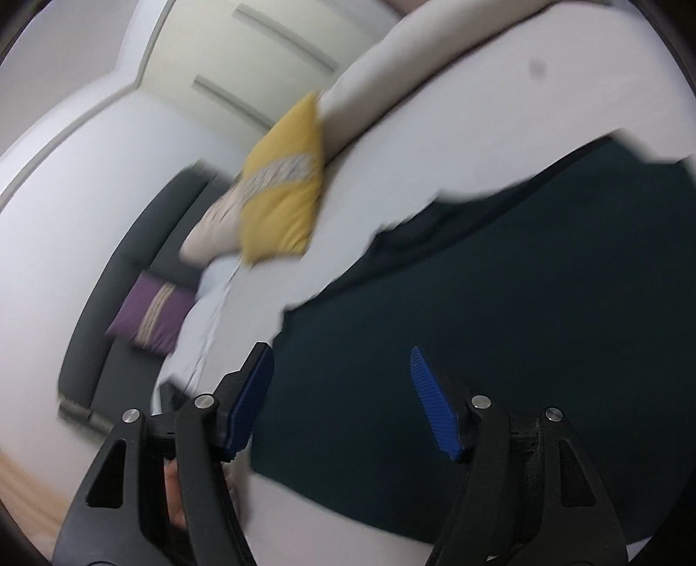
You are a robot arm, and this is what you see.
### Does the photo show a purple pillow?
Yep.

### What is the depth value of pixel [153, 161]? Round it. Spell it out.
One hundred sixty-two centimetres.

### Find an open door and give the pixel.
Not in this picture.

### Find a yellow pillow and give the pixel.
[283, 192]

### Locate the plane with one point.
No plane visible.

